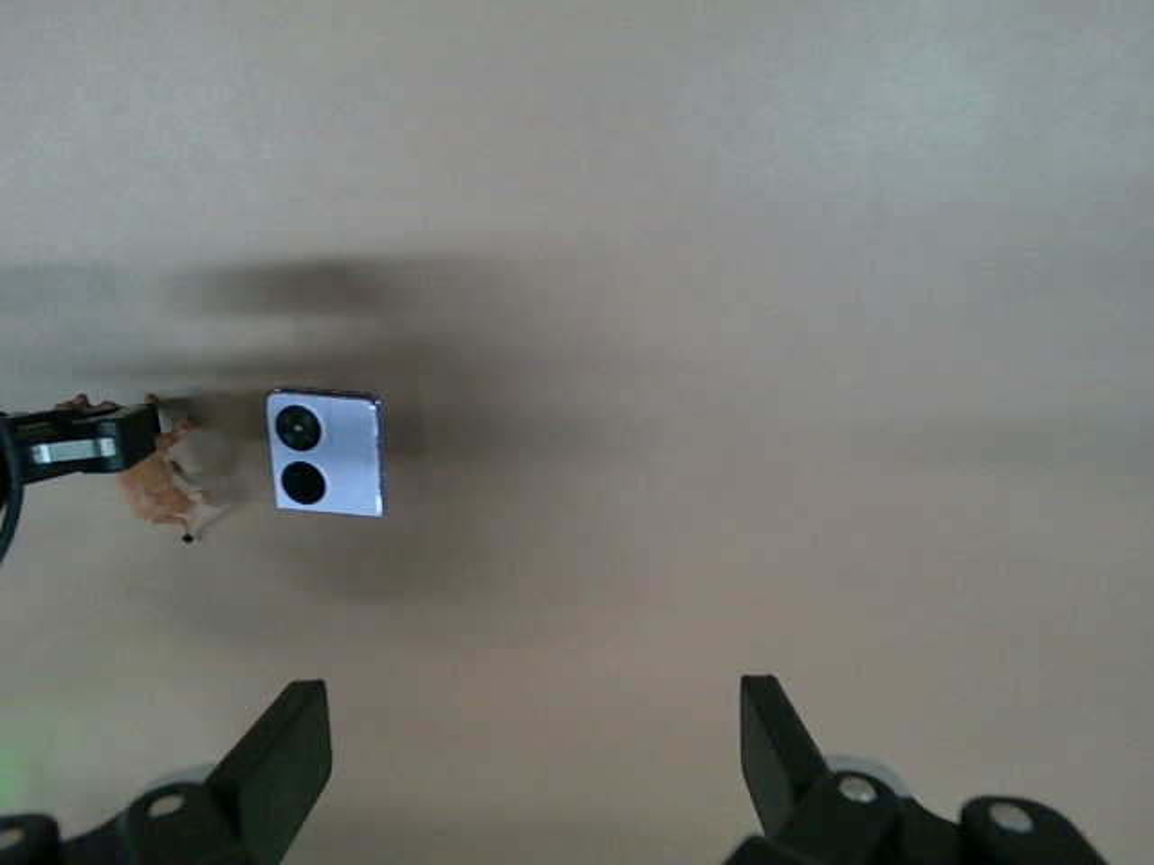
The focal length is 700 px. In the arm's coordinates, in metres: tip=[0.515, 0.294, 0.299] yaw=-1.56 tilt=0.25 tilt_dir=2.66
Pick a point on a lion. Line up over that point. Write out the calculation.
Lion: pixel (159, 483)
Going straight down, the gripper lands at: (613, 377)
Offset right in the image ≈ -0.300 m
Offset up in the image ≈ -0.068 m
Image right, in the arm's axes = (cos(yaw), sin(yaw)) = (cos(-1.56), sin(-1.56)) = (0.011, -1.000)
Image up, in the arm's axes = (-sin(yaw), cos(yaw)) = (1.000, 0.011)
Move = offset right · image right + offset up · image up = -0.300 · (0.011, -1.000) + (-0.068) · (1.000, 0.011) = (-0.071, 0.299) m
New position = tip + move = (0.515, 0.294) + (-0.071, 0.299) = (0.444, 0.593) m
Distance to move = √((-0.071)² + 0.299²) = 0.307 m
Lined up before the move (within 0.02 m)? 0.307 ≥ 0.02, so no
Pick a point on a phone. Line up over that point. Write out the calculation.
Phone: pixel (327, 453)
Going straight down, the gripper lands at: (613, 377)
Offset right in the image ≈ -0.190 m
Offset up in the image ≈ -0.050 m
Image right, in the arm's axes = (cos(yaw), sin(yaw)) = (cos(-1.56), sin(-1.56)) = (0.011, -1.000)
Image up, in the arm's axes = (-sin(yaw), cos(yaw)) = (1.000, 0.011)
Move = offset right · image right + offset up · image up = -0.190 · (0.011, -1.000) + (-0.050) · (1.000, 0.011) = (-0.052, 0.189) m
New position = tip + move = (0.515, 0.294) + (-0.052, 0.189) = (0.463, 0.483) m
Distance to move = √((-0.052)² + 0.189²) = 0.196 m
Lined up before the move (within 0.02 m)? 0.196 ≥ 0.02, so no
